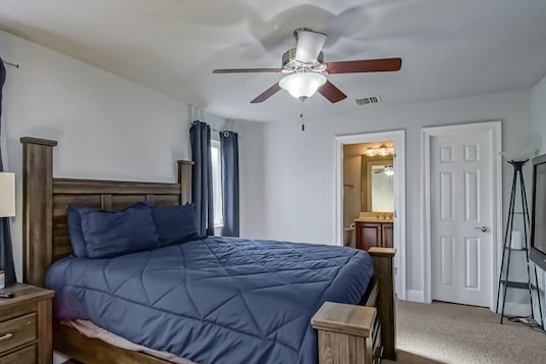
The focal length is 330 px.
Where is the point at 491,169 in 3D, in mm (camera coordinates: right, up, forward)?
(2590, 142, 4035)

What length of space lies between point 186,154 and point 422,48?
2866 millimetres

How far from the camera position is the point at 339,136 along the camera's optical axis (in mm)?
4837

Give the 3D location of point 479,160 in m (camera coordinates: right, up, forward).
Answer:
(2.53, 0.26, 4.17)

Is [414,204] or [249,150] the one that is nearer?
[414,204]

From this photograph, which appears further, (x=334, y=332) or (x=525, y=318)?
(x=525, y=318)

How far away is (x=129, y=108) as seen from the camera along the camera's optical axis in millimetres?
3455

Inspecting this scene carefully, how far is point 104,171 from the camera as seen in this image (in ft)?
10.3

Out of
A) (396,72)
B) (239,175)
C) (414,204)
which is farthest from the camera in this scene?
(239,175)

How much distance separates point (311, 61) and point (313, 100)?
189cm

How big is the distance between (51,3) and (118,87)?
1.28 metres

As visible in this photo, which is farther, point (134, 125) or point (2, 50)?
point (134, 125)

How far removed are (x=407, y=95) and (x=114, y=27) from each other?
3.21 meters

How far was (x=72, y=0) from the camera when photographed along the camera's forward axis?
202cm

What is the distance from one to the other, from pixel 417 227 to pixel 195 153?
3.03m

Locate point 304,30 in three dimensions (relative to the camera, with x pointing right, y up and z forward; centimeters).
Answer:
(21, 102, 226)

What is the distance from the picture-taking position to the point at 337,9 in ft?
7.04

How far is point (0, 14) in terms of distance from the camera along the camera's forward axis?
2172 millimetres

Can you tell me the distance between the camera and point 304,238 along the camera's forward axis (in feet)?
16.6

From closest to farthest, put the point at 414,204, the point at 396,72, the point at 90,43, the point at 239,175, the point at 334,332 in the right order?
the point at 334,332, the point at 90,43, the point at 396,72, the point at 414,204, the point at 239,175

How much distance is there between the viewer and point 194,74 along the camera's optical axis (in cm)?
327

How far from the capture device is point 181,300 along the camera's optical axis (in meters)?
1.82

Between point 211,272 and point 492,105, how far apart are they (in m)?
3.86
